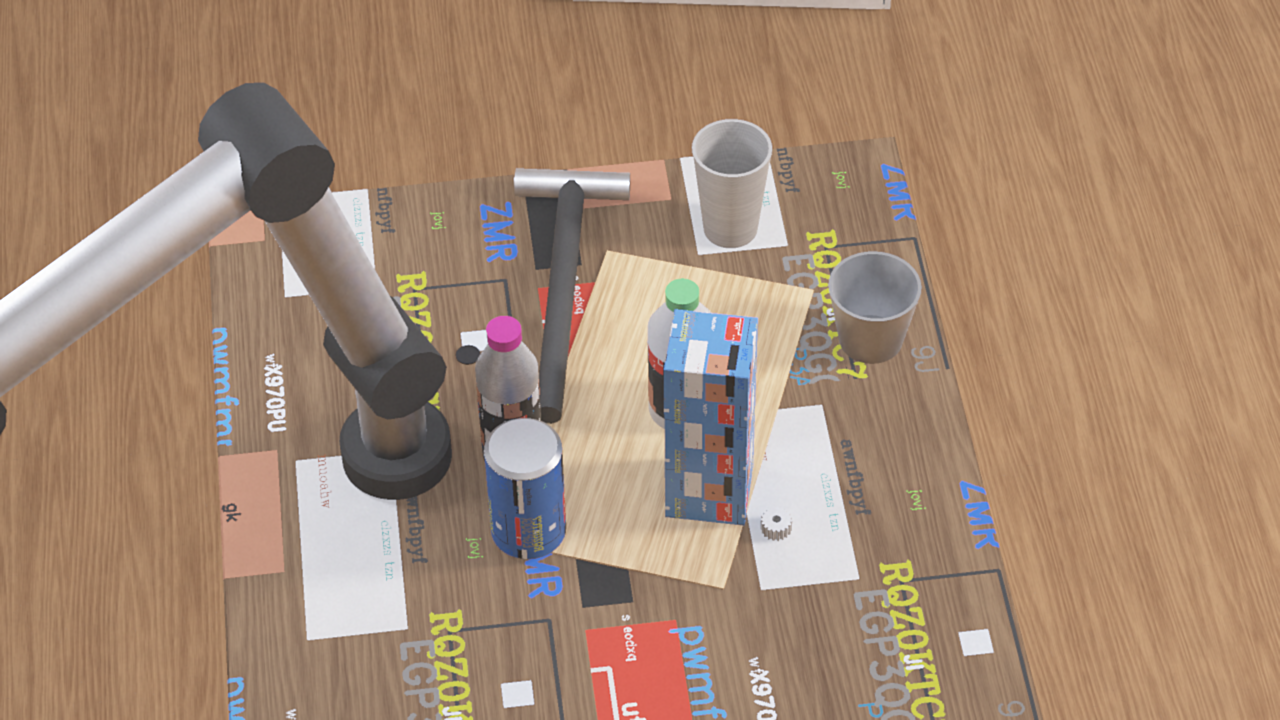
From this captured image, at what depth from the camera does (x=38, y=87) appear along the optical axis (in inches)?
160.52

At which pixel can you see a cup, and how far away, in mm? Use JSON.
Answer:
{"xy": [873, 304], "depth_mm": 2695}

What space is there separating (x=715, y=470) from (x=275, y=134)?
52.3cm

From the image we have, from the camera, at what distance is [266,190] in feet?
7.236

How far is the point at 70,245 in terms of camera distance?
3885 mm

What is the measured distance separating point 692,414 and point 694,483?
95mm

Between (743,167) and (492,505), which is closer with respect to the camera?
(492,505)

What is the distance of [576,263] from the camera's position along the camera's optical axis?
2730mm

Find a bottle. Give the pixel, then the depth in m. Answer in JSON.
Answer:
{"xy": [506, 378], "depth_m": 2.494}

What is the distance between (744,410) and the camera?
7.964 feet

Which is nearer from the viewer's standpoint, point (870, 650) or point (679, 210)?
point (870, 650)

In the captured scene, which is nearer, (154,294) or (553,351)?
(553,351)

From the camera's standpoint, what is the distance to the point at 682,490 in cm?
252.4

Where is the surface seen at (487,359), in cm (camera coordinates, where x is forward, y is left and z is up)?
(249.5, 13.1, 0.0)

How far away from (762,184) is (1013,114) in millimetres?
1387

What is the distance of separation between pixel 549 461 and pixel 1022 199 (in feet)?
5.303

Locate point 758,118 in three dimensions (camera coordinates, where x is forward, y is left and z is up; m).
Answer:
(4.022, -0.164, 0.334)

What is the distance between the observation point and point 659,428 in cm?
262.3

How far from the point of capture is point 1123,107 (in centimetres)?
402.8
